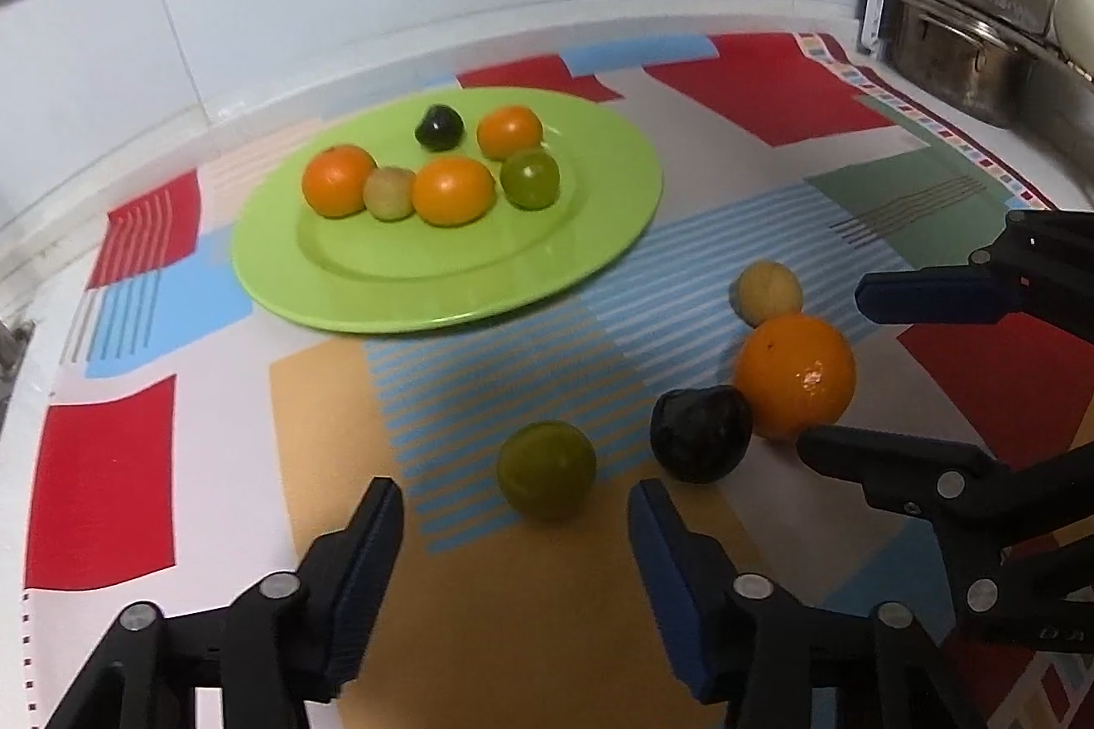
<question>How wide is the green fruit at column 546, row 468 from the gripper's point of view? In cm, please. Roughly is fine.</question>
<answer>3 cm.</answer>
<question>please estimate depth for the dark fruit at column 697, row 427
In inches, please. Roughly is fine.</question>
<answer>5 in.</answer>
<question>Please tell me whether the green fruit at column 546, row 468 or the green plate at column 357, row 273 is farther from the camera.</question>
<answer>The green plate.</answer>
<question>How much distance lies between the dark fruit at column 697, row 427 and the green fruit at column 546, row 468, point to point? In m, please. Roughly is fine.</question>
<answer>0.04 m.</answer>
